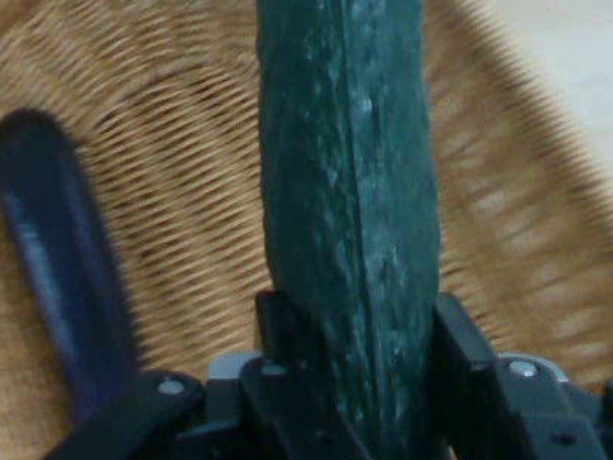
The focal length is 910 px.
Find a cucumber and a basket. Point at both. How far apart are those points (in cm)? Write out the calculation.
Cucumber: pixel (349, 194), depth ≈ 15.8 cm
Basket: pixel (119, 32), depth ≈ 42.2 cm
Gap in the image plane ≈ 9.7 cm
Depth gap = 42.2 - 15.8 = 26.4 cm
Total distance = sqrt(gap in the image plane^2 + depth gap^2) = sqrt(9.7^2 + 26.4^2) = 28.1 cm
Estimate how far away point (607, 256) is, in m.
0.33
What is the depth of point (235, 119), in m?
0.42
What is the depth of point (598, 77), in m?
0.41
